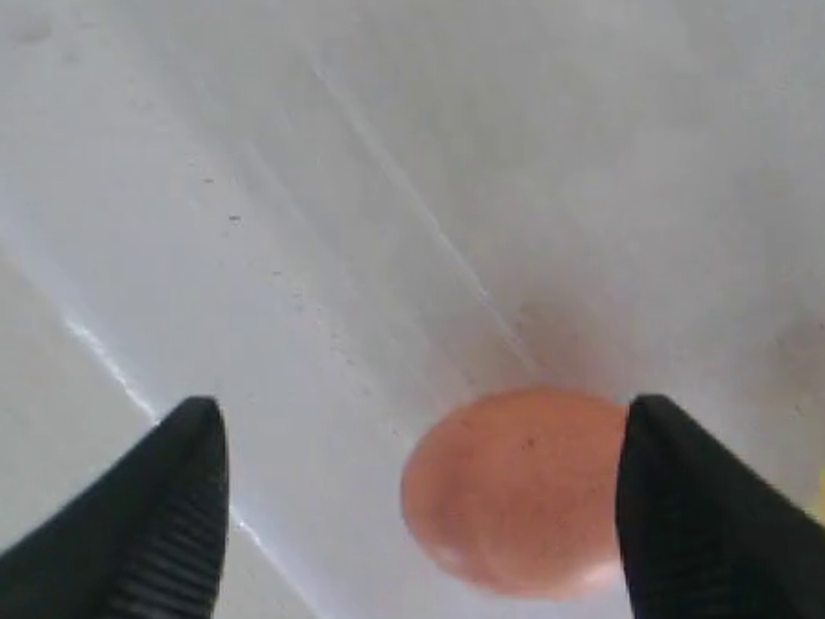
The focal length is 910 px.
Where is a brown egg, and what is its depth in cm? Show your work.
Location: (512, 479)
Edges: (508, 593), (516, 391)
Span in the image = sqrt((516 - 508)**2 + (593 - 391)**2) = 202 px
Real span ~ 3.9 cm
Distance = focal length * real span / span in the image = 910 * 3.9 / 202 = 17.6 cm
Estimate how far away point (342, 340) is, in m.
0.214
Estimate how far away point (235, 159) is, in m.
0.202
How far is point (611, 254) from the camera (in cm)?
20.3
